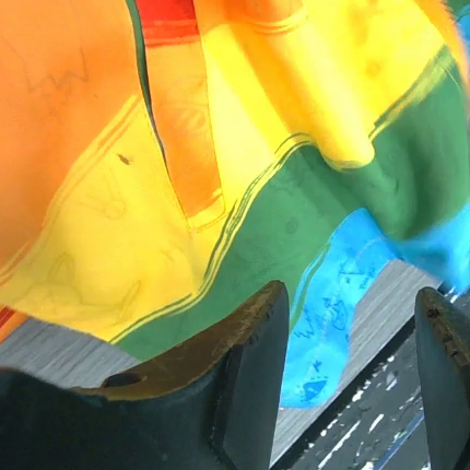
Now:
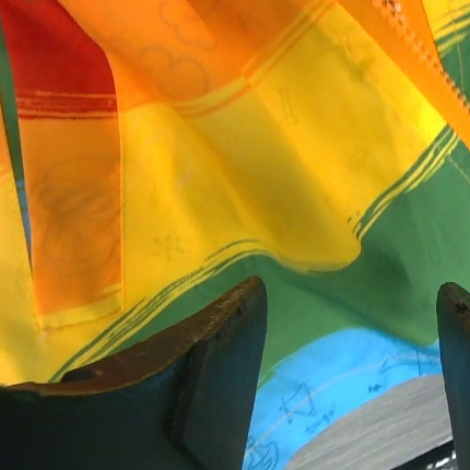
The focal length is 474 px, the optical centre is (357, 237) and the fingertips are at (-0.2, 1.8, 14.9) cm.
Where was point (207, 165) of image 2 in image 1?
[266, 75]
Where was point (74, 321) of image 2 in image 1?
[206, 222]
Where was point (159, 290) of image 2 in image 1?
[245, 188]
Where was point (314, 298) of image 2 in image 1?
[344, 188]
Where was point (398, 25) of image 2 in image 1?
out of view
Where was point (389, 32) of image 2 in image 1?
out of view
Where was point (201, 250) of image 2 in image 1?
[267, 149]
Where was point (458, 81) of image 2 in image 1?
out of view
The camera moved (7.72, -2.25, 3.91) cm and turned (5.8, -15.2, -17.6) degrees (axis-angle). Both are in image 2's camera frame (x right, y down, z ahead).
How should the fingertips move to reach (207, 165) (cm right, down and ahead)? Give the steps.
In image 1: (266, 75)
Lens distortion: small
Corrected for the turn = (266, 75) rotated by (-5.8, 15.2, 17.6) degrees = (436, 127)
Disparity in x = 436 - 207 = 229 px
Pixels from centre = 436 - 357 = 79 px
Depth = (focal length · move right - pixels from centre · move ahead) / disparity = (474 · 7.72 - 79 · 3.91) / 229 = (3659.28 - 308.89) / 229 = 3350.39 / 229 = 14.6 cm
Right of the camera = (x - centre x) · depth / focal length = (207 - 357) · 14.6 / 474 = -4.6 cm
Down from the camera = (y - centre y) · depth / focal length = (165 - 237) · 14.6 / 474 = -2.2 cm
From the fingertips = (right, down, depth) - fingertips = (-4.6, -2.2, 14.6) - (-0.2, 1.8, 14.9) = (-4.4, -4.0, -0.3) cm
Between the fingers? no
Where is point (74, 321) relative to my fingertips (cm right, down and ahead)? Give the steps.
In image 1: (206, 222)
Lens distortion: small
Corrected for the turn = (206, 222) rotated by (-5.8, 15.2, 17.6) degrees = (339, 245)
Disparity in x = 339 - 74 = 265 px
Pixels from centre = 339 - 357 = -18 px
Depth = (focal length · move right - pixels from centre · move ahead) / disparity = (474 · 7.72 - (-18) · 3.91) / 265 = (3659.28 - (-70.38)) / 265 = 3729.66 / 265 = 14.1 cm
Right of the camera = (x - centre x) · depth / focal length = (74 - 357) · 14.1 / 474 = -8.4 cm
Down from the camera = (y - centre y) · depth / focal length = (321 - 237) · 14.1 / 474 = 2.5 cm
From the fingertips = (right, down, depth) - fingertips = (-8.4, 2.5, 14.1) - (-0.2, 1.8, 14.9) = (-8.2, 0.7, -0.8) cm
Between the fingers? no
